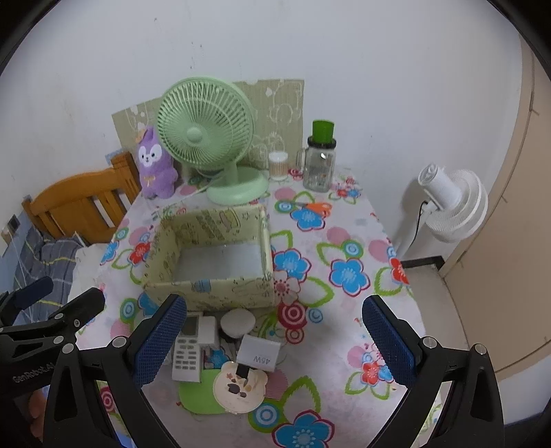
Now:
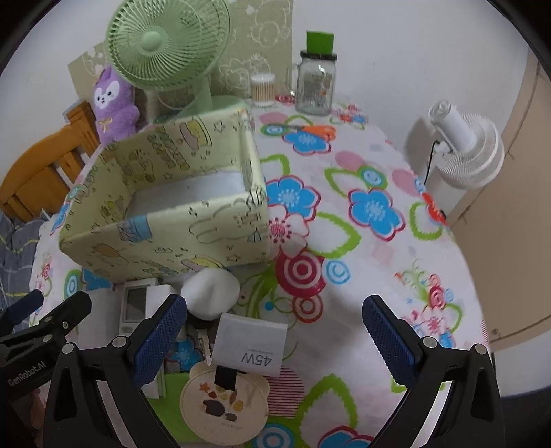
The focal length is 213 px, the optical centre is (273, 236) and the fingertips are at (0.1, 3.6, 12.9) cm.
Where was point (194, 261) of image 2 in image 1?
[229, 304]
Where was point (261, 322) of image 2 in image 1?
[266, 340]
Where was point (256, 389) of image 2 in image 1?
[259, 379]
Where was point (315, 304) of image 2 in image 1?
[299, 333]
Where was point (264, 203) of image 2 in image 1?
[271, 279]
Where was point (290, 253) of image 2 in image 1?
[287, 302]
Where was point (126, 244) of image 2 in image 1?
[193, 293]
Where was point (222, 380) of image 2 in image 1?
[240, 372]
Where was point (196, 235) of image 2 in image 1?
[235, 292]
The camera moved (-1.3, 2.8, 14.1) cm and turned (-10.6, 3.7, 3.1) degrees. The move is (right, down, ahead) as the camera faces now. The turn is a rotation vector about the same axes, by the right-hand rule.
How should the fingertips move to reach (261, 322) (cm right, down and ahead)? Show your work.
Match in image 1: (266, 340)
Lens distortion: too large to triangulate
Depth by eye ≈ 16.0 cm
Right of the camera ≈ -1.0 cm
Down from the camera ≈ 6.9 cm
From the fingertips = (right, down, depth) − fingertips = (-1.0, 6.9, 16.0) − (0.1, 3.6, 12.9) = (-1.1, 3.3, 3.1) cm
Would the fingertips close on that exact spot? no
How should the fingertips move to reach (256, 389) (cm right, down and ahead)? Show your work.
Match in image 1: (259, 379)
Lens distortion: too large to triangulate
Depth by eye ≈ 14.2 cm
Right of the camera ≈ -1.4 cm
Down from the camera ≈ 12.7 cm
From the fingertips = (right, down, depth) − fingertips = (-1.4, 12.7, 14.2) − (0.1, 3.6, 12.9) = (-1.5, 9.1, 1.3) cm
Would the fingertips close on that exact spot? no
